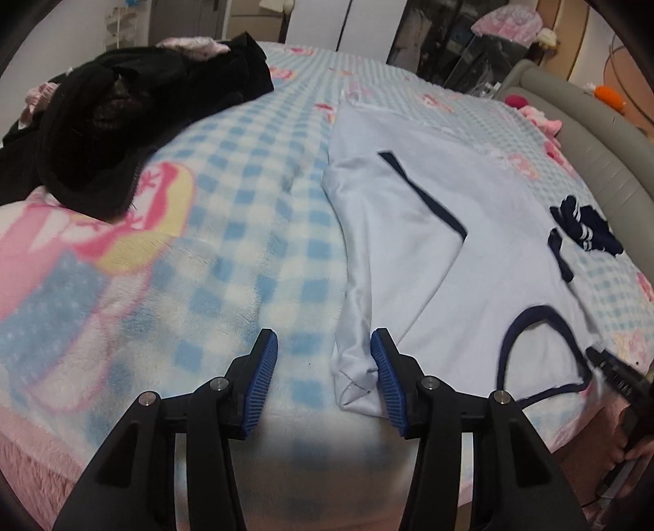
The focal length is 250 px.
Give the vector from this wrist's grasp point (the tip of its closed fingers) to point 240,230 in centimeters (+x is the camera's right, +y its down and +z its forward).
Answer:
(-4.7, -5.9, 1.2)

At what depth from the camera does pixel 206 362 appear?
9.3 centimetres

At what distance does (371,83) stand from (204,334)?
0.795 meters

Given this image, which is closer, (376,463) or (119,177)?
(376,463)

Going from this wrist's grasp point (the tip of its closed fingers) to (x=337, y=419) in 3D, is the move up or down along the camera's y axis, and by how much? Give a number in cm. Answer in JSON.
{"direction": "down", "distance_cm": 2.9}

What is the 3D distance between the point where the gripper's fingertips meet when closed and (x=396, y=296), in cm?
4.8

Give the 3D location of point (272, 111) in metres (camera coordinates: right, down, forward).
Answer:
(-0.057, -0.191, 0.255)

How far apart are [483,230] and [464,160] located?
0.691ft

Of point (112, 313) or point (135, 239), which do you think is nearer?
point (112, 313)

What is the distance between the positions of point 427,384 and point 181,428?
0.084 meters

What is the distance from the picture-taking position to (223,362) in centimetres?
9.5

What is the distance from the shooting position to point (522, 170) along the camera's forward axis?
0.462 m

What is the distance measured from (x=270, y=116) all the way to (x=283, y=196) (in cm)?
14.9

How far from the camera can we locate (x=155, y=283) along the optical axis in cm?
10.2

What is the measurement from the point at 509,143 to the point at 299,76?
0.644 meters

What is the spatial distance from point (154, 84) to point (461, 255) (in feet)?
1.070

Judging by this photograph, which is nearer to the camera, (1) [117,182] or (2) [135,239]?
(2) [135,239]

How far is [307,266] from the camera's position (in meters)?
0.136

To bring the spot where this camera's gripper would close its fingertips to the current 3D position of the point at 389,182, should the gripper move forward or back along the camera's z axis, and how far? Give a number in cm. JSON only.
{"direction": "forward", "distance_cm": 6.2}

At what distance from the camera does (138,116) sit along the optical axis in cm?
16.2

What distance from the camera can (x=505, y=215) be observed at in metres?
0.259

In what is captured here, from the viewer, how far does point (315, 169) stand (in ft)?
0.662

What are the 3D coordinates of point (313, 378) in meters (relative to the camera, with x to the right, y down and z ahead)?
(-0.003, 0.046, 0.101)

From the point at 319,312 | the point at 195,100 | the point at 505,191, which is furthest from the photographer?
the point at 505,191

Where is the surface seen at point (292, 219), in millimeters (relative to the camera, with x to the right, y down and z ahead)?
(-17, -33, 158)

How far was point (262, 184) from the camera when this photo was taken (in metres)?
0.168

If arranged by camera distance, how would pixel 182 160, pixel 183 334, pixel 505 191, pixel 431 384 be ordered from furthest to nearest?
pixel 505 191 > pixel 182 160 > pixel 183 334 > pixel 431 384
